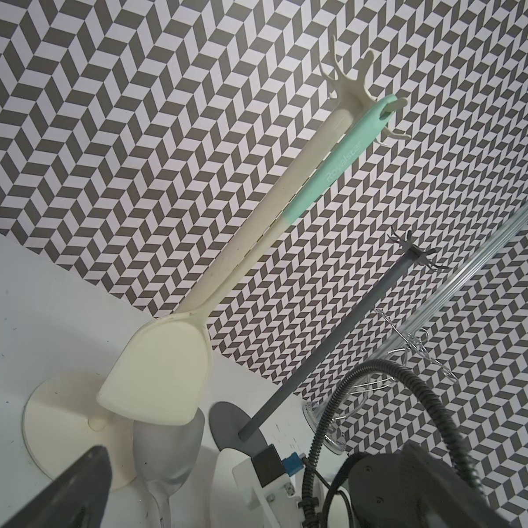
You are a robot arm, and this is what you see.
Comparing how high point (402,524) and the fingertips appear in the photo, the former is lower.
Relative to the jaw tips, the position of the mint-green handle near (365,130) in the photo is higher.
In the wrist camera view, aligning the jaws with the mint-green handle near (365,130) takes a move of 94 mm to the right and 84 mm up.
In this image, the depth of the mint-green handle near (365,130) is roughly 223 mm.
